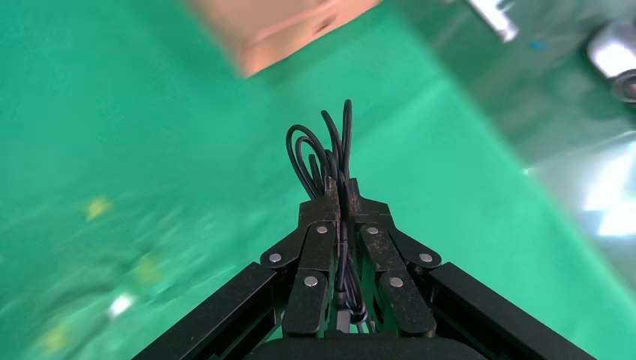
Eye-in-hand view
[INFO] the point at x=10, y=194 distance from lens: 0.214 m.
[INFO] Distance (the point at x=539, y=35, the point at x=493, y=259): 0.326 m.
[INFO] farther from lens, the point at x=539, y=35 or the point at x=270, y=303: The point at x=539, y=35.
